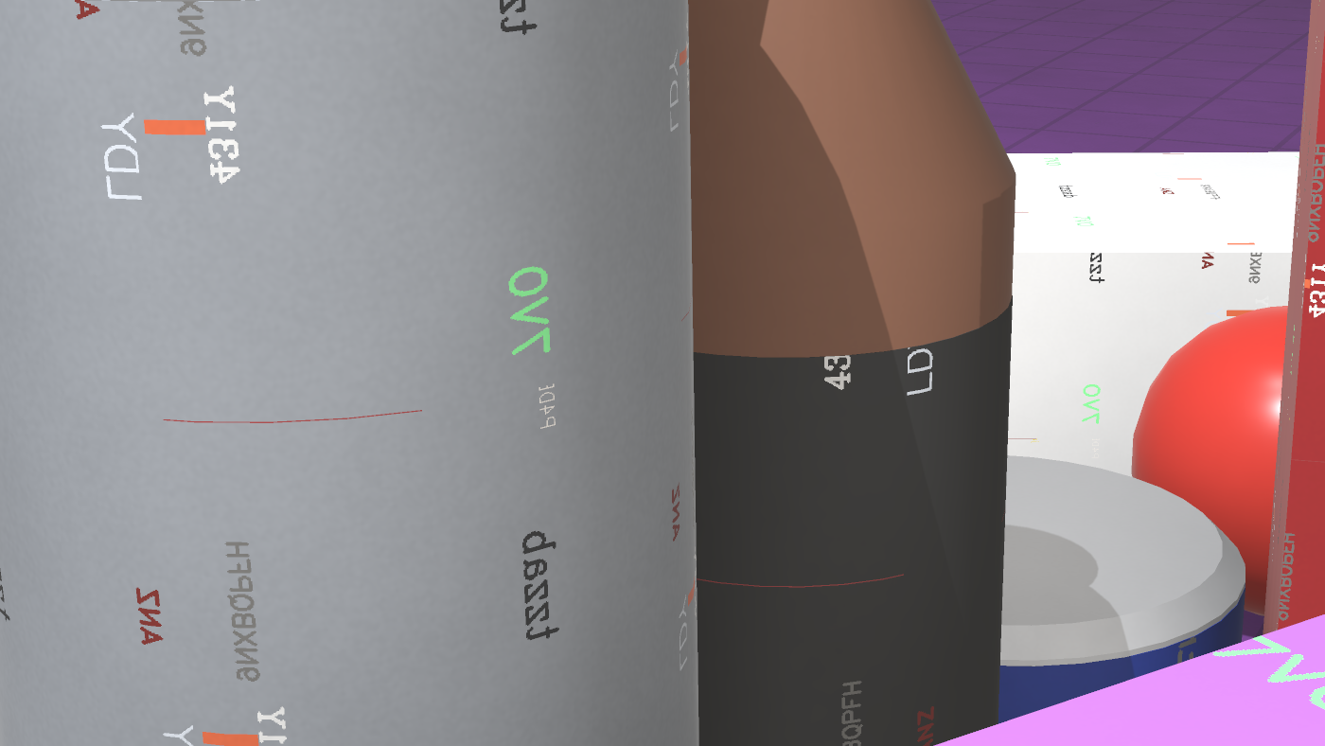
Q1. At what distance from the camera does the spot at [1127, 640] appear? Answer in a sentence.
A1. The camera is separated from the spot at [1127, 640] by 326mm.

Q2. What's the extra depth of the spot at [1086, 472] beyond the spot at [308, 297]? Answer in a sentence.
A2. The additional distance from the camera to the spot at [1086, 472], beyond the spot at [308, 297], is 207mm.

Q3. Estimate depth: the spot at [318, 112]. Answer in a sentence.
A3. The spot at [318, 112] sits 176mm from the camera.

